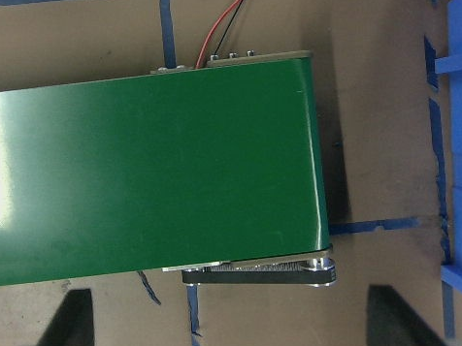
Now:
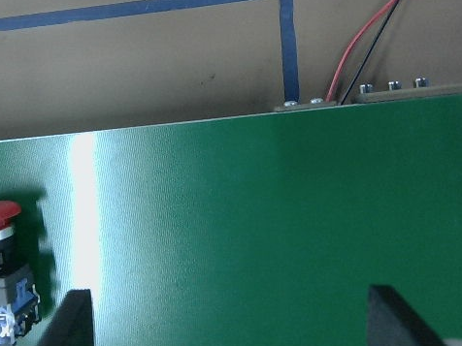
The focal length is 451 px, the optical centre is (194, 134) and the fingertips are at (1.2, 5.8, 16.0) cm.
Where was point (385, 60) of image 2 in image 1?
[237, 41]
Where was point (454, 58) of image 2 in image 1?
[285, 41]
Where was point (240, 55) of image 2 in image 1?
[130, 36]
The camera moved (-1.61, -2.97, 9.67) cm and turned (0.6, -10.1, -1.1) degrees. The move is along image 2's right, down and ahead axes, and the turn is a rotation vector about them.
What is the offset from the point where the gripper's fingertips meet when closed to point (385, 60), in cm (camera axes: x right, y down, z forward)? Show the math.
Same point in image 1: (237, 41)
Lens distortion: small
Without the rotation = (237, 41) rotated by (-0.6, 10.1, 1.1) degrees = (321, 45)
Disparity in x = 321 − 385 = -64 px
Pixels from centre = 321 − 194 = 127 px
Depth = (focal length × move right − pixels from centre × move ahead) / disparity = (451 × (-1.61) − 127 × 9.67) / (-64) = (-726.11 − 1228.09) / (-64) = -1954.2 / (-64) = 30.5 cm
Right of the camera = (x − centre x) × depth / focal length = (385 − 194) × 30.5 / 451 = 12.9 cm
Down from the camera = (y − centre y) × depth / focal length = (60 − 134) × 30.5 / 451 = -5.0 cm
From the fingertips = (right, down, depth) − fingertips = (12.9, -5.0, 30.5) − (1.2, 5.8, 16.0) = (11.7, -10.8, 14.5) cm
Is that point where the fingertips would close? no
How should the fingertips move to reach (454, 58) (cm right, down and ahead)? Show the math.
Same point in image 1: (285, 41)
Lens distortion: small
Without the rotation = (285, 41) rotated by (-0.6, 10.1, 1.1) degrees = (373, 44)
Disparity in x = 373 − 454 = -81 px
Pixels from centre = 373 − 194 = 179 px
Depth = (focal length × move right − pixels from centre × move ahead) / disparity = (451 × (-1.61) − 179 × 9.67) / (-81) = (-726.11 − 1730.93) / (-81) = -2457.04 / (-81) = 30.3 cm
Right of the camera = (x − centre x) × depth / focal length = (454 − 194) × 30.3 / 451 = 17.5 cm
Down from the camera = (y − centre y) × depth / focal length = (58 − 134) × 30.3 / 451 = -5.1 cm
From the fingertips = (right, down, depth) − fingertips = (17.5, -5.1, 30.3) − (1.2, 5.8, 16.0) = (16.3, -10.9, 14.3) cm
Is that point where the fingertips would close? no
